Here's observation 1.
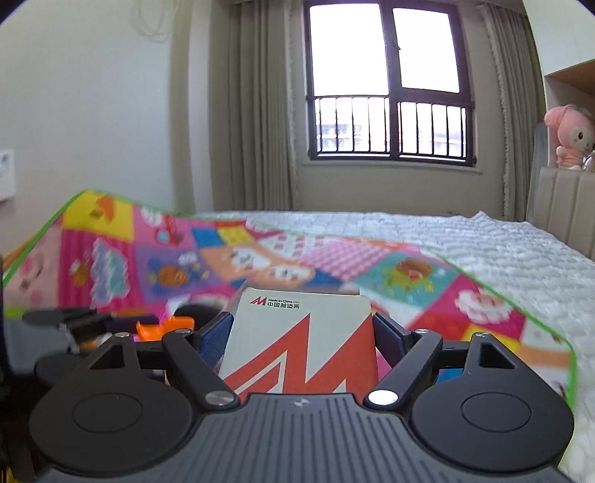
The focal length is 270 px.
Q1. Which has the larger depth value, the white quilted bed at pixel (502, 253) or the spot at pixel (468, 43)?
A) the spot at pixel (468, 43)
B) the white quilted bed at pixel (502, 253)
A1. A

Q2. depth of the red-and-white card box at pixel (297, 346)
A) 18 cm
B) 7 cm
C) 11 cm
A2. C

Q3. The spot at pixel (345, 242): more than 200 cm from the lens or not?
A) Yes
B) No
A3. B

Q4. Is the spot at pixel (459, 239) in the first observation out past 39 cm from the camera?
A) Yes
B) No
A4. A

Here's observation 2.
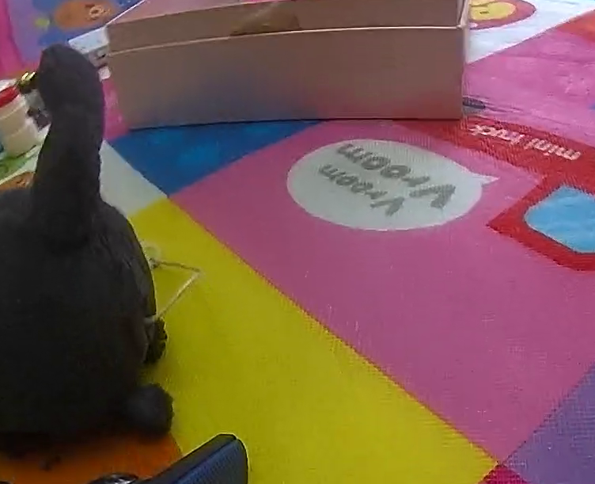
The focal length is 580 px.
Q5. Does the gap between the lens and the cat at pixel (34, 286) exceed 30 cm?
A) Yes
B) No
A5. B

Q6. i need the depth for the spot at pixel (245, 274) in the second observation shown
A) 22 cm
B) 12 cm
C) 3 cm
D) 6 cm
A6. A

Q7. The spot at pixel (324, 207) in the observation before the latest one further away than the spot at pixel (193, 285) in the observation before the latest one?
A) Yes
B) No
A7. A

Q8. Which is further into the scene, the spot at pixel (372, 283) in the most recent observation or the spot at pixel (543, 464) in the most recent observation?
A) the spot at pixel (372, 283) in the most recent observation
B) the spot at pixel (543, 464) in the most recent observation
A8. A

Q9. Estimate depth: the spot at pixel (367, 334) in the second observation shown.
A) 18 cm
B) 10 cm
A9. A

